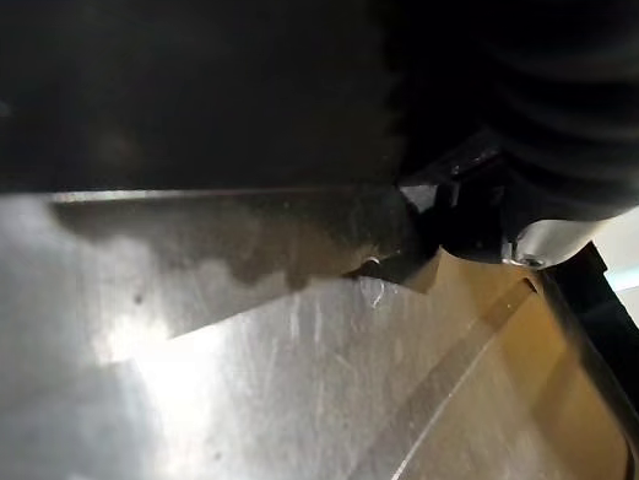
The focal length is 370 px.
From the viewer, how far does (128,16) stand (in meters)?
0.047

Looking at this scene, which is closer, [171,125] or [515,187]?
[171,125]

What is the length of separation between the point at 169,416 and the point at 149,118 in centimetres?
5.2

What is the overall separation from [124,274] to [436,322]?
0.098 metres

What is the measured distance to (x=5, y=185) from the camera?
0.060 meters

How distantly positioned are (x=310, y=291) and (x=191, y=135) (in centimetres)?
4.5

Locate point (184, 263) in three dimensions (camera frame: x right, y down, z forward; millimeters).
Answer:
(-27, 5, 74)

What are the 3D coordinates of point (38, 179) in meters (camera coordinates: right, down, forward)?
(-0.047, -0.010, 0.063)

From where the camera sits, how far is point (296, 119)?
2.96 inches

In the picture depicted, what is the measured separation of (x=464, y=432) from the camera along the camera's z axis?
0.114 meters

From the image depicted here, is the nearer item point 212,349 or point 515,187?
point 212,349

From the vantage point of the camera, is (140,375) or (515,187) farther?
(515,187)

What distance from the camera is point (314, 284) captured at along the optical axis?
0.311 feet

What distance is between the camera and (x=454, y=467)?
10.5 centimetres

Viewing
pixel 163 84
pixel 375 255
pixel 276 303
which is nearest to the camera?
pixel 163 84

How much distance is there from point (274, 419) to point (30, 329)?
4.7 centimetres

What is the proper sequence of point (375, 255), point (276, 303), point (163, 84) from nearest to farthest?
point (163, 84) < point (276, 303) < point (375, 255)

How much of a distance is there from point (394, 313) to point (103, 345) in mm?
79

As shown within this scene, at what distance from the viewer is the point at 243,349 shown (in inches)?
3.03

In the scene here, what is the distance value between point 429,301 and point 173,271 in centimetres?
8.7

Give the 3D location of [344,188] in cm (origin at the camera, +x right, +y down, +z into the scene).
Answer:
(0.7, -1.5, 11.2)

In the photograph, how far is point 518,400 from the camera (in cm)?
14.5

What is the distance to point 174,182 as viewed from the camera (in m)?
0.079
